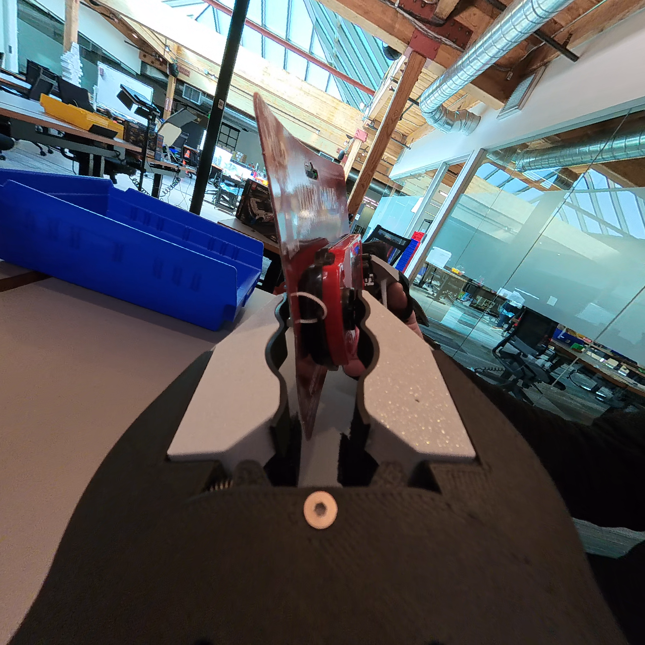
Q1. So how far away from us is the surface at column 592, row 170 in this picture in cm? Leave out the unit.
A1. 302

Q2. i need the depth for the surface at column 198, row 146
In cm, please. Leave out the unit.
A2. 377

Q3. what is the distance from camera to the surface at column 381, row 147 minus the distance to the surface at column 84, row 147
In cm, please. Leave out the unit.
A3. 164

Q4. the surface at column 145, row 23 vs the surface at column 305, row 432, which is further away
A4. surface at column 145, row 23

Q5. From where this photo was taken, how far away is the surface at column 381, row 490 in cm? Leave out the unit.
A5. 5

